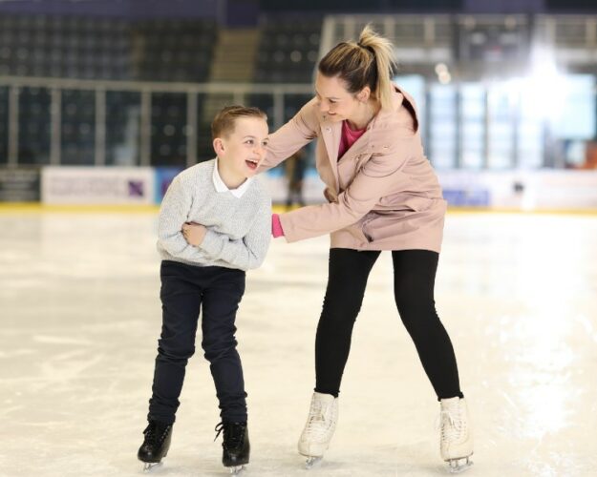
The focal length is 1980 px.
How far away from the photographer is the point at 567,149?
3566 cm

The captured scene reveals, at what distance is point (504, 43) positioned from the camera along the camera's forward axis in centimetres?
3958

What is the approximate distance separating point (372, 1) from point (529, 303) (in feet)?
105

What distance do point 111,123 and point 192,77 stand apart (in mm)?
5922

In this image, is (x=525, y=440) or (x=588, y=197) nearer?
(x=525, y=440)

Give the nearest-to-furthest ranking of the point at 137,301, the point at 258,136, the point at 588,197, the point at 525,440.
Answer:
the point at 258,136 < the point at 525,440 < the point at 137,301 < the point at 588,197

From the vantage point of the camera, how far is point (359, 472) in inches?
204

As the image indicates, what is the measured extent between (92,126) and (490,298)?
24.1 metres

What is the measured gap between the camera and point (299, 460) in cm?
541

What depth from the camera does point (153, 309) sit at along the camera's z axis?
1098cm

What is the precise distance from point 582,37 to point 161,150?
28.8ft

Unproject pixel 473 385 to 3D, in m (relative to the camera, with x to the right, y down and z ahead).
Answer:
(0.65, 0.54, 7.33)

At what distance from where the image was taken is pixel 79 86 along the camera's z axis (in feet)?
117

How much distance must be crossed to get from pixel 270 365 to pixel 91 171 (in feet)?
88.1

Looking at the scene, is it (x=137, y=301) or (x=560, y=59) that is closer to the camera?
(x=137, y=301)

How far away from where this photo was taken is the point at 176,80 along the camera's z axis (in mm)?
40684

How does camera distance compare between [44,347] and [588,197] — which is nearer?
[44,347]

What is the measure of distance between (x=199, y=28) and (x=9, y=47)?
4424 millimetres

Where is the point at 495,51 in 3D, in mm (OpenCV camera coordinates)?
(3916, -3716, 39490)

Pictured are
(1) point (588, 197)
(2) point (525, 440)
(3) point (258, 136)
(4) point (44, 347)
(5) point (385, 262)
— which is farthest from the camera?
(1) point (588, 197)

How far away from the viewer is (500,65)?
38.4 m

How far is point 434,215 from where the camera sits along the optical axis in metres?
5.47

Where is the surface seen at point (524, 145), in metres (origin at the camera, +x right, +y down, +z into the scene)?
(4.08, -1.68, 35.72)
